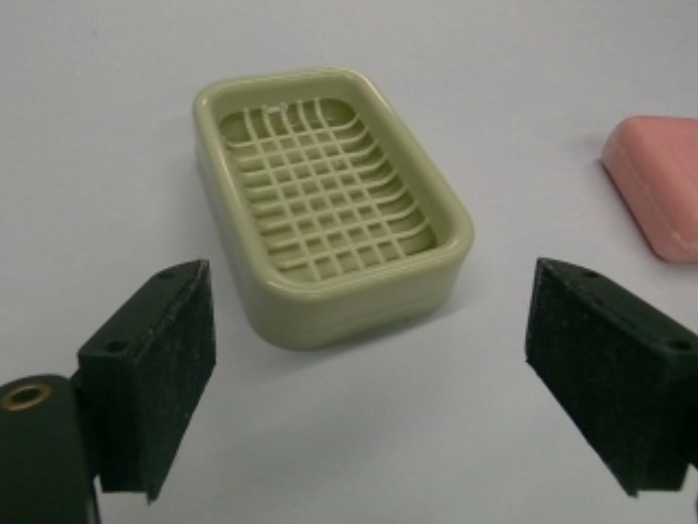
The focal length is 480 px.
Question: Let me know the depth of the dish located at (330, 204).
Answer: 19.5 cm.

Question: Is the separation between the soap bar located at (694, 188) and the camera under 10 cm? (yes/no)
Answer: No.

Question: Range to the point at (502, 138)?
Answer: 26.4 cm.

Question: delta depth the point at (293, 42) vs the point at (304, 400)?
Answer: 13.3 cm.

Question: For this image, determine the depth of the point at (655, 236).
Answer: 22.1 cm.

Question: I need to know: is the point at (437, 123) nearer the camera than the point at (592, 470) is? (yes/no)
Answer: No.

